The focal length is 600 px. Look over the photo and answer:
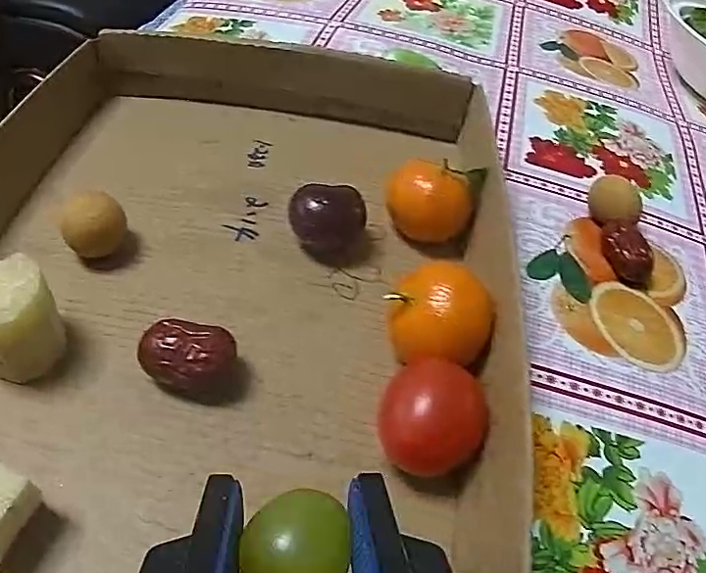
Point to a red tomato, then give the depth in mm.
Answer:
(431, 417), 163 mm

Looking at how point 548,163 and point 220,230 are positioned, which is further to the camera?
point 548,163

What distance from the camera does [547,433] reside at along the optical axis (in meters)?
0.197

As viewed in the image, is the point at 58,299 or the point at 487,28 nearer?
the point at 58,299

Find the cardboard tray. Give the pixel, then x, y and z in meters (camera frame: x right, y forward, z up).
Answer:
[294, 72], at (-0.028, 0.295, 0.110)

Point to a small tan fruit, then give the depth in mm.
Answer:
[93, 224], 208 mm

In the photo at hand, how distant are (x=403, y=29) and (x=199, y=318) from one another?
285 millimetres

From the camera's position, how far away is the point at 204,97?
30.8 cm

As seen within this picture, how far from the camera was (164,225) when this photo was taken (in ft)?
0.781

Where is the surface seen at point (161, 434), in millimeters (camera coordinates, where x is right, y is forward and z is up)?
(-58, 174, -45)

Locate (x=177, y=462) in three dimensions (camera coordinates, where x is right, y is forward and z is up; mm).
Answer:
(-51, 168, -52)

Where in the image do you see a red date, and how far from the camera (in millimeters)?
[188, 358], 175 millimeters

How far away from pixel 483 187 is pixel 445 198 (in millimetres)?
20

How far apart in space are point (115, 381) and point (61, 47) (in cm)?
119.6

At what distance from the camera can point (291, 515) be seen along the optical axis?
0.111 m

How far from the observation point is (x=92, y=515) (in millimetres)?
152

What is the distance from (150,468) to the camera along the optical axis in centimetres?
16.5

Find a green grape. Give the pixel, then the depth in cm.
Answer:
(296, 545), 10.7 cm

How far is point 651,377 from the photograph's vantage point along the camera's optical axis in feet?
0.716

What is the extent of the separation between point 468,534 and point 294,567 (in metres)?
0.071

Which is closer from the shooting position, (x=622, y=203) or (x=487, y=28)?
(x=622, y=203)

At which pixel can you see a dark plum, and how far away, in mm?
(326, 219), 223 mm

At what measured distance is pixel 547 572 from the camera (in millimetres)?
163
